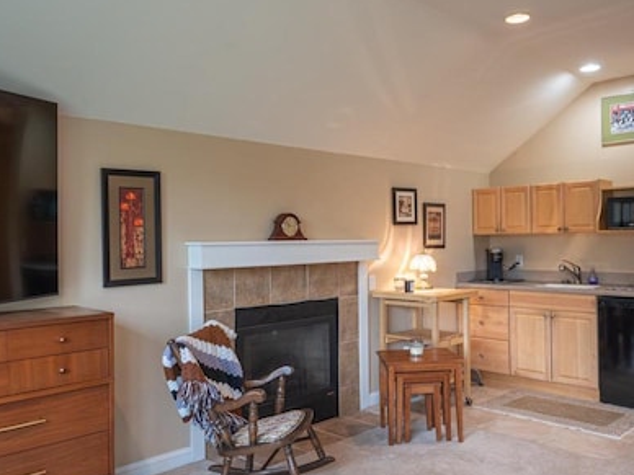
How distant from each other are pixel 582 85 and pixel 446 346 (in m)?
2.72

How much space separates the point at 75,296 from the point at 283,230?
1.45 metres

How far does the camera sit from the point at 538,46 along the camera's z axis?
4.33 metres

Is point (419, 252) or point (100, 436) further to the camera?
point (419, 252)

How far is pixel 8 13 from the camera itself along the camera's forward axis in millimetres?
2570

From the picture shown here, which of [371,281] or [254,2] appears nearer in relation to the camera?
[254,2]

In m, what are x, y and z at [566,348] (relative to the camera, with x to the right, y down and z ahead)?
(2.04, 0.91, 4.82)

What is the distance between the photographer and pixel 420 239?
17.6 feet

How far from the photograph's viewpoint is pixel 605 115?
17.3 ft

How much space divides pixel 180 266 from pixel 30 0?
1.63 meters

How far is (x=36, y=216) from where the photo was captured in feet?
9.50

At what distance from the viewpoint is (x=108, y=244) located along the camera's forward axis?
3.28 metres

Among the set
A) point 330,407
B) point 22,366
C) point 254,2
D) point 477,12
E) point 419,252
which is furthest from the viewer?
point 419,252

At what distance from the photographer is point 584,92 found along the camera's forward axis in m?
5.44

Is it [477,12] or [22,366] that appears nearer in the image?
[22,366]

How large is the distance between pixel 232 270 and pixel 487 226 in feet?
9.81

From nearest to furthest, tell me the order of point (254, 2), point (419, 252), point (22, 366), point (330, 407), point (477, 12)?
point (22, 366), point (254, 2), point (477, 12), point (330, 407), point (419, 252)

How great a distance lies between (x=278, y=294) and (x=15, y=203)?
5.96 ft

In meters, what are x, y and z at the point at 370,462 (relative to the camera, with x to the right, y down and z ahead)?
(0.32, 1.33, 3.52)

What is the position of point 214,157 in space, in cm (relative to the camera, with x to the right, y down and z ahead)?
(-65, -51, 379)

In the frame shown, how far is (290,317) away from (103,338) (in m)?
1.61

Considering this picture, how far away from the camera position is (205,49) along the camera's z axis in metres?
3.23

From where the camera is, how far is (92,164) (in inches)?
127
